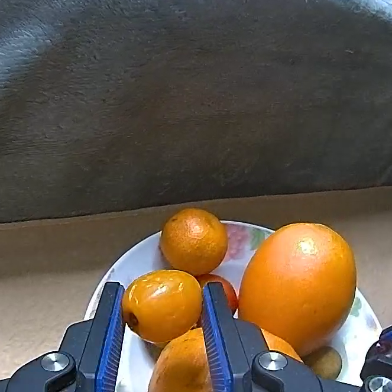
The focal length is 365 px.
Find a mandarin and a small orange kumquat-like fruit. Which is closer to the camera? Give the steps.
Mandarin: pixel (193, 240), depth ≈ 18.3 cm
Small orange kumquat-like fruit: pixel (162, 305), depth ≈ 10.9 cm
Depths: 10.9 < 18.3
Closer: small orange kumquat-like fruit
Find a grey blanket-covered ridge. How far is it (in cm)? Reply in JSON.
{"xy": [53, 62], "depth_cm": 14.1}
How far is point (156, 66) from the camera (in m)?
0.163
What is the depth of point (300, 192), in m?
0.291
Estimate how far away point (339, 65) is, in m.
0.207
